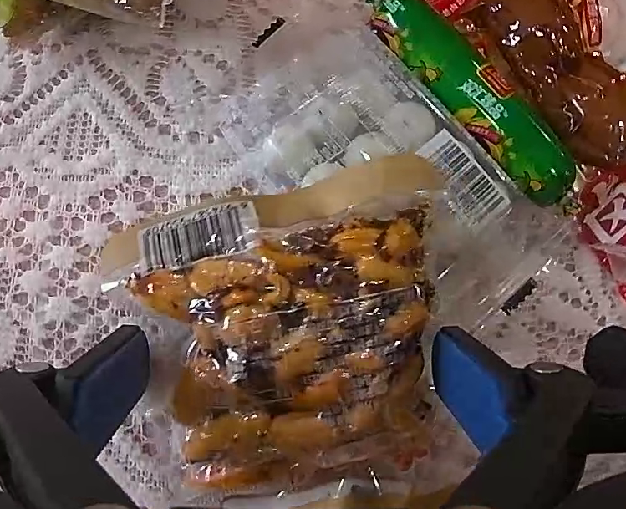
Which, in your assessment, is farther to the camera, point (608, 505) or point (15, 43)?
point (15, 43)

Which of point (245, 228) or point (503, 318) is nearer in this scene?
point (245, 228)

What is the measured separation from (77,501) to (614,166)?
0.185 meters

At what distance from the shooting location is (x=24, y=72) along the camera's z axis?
17.9 centimetres

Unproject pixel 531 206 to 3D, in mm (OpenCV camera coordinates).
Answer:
(68, -14, 186)

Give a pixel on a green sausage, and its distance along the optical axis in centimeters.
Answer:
[473, 98], 17.8 centimeters

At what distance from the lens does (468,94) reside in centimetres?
17.8

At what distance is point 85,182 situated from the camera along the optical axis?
17.1 cm

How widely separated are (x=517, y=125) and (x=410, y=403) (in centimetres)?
8.8

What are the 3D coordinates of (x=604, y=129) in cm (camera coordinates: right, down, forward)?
(9.7, -3.9, 18.7)

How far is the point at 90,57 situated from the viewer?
7.22 inches

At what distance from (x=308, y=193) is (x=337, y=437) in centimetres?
5.8

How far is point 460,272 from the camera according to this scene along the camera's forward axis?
6.84 inches

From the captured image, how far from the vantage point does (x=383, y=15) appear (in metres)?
0.186

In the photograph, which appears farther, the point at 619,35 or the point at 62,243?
the point at 619,35

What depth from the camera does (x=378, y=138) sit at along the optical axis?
0.564ft

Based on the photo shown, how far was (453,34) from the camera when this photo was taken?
0.183 metres
